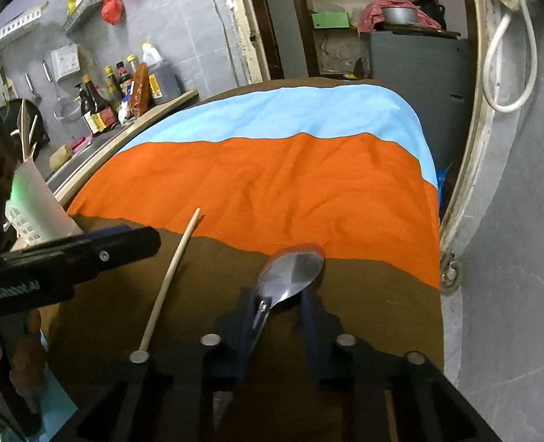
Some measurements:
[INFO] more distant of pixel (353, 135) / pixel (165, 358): Pixel (353, 135).
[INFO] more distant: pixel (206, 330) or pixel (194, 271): Pixel (194, 271).
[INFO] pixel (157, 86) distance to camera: 638 millimeters.
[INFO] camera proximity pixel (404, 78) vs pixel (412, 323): Pixel (412, 323).
